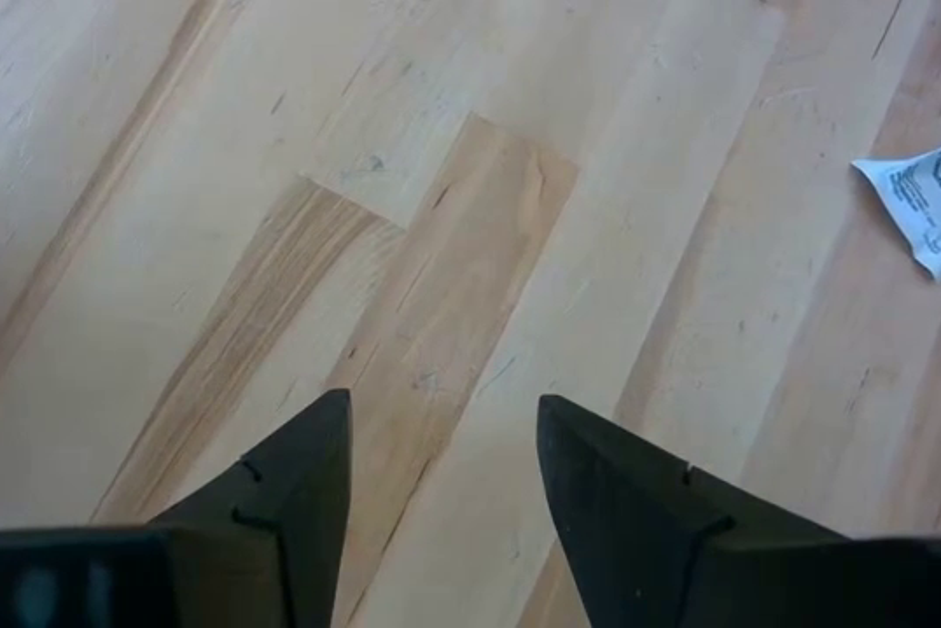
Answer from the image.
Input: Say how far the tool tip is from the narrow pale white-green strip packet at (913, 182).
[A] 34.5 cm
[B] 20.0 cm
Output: B
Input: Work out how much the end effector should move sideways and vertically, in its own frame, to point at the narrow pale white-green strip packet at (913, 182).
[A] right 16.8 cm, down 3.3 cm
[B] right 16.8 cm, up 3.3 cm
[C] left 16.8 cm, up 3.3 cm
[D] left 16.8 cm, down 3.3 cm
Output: B
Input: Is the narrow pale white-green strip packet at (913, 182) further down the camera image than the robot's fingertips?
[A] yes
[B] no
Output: B
